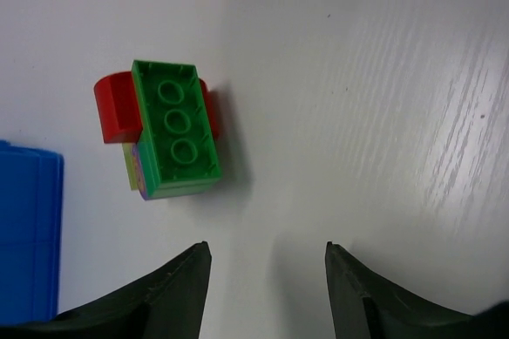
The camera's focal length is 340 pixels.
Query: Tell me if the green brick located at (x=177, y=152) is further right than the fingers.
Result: Nope.
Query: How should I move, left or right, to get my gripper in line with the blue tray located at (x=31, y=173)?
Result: Left.
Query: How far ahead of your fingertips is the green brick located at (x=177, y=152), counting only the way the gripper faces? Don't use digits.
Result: Five centimetres.
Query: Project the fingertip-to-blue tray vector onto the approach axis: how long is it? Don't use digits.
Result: Fourteen centimetres.
